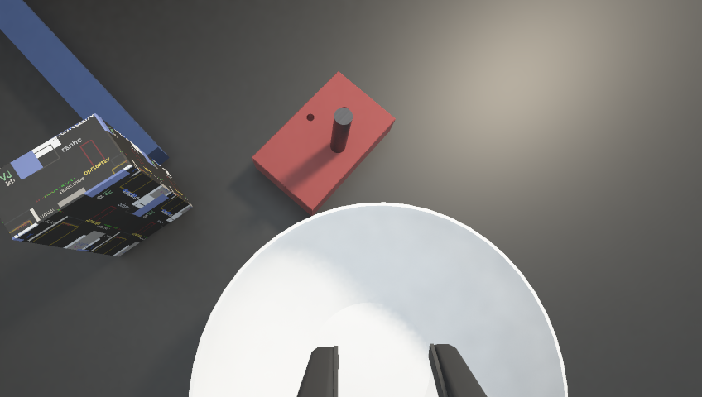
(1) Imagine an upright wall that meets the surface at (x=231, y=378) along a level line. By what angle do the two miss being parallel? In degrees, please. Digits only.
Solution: 42
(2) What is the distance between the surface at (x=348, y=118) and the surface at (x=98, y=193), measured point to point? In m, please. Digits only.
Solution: 0.145
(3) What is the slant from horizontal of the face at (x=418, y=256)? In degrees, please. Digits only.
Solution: 40
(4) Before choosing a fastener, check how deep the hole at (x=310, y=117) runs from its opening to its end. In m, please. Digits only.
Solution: 0.006
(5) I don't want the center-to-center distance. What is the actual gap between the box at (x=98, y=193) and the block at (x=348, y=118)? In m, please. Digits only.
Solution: 0.057
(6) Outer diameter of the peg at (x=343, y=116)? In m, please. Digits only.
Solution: 0.012
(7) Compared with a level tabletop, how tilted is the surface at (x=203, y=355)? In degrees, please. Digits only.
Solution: 81
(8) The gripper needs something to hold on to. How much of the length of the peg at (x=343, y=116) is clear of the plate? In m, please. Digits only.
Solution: 0.054
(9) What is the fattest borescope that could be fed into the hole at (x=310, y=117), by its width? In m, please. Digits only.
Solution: 0.006
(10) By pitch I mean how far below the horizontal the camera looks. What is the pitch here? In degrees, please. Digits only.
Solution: 76
